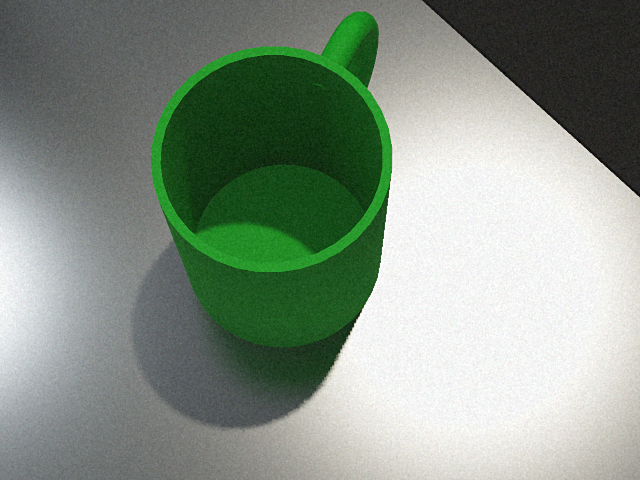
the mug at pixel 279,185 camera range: 19.5 inches.
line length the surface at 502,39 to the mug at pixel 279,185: 29.5 inches.
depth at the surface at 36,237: 19.5 inches.
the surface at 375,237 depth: 16.4 inches.
